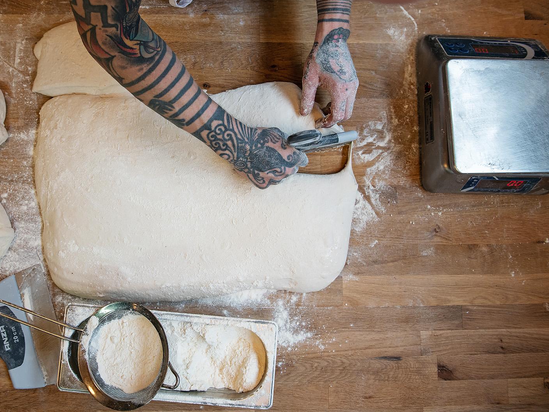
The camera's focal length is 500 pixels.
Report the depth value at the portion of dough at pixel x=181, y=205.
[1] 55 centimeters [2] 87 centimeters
[2]
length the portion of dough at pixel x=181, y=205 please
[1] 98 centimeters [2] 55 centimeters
[2]
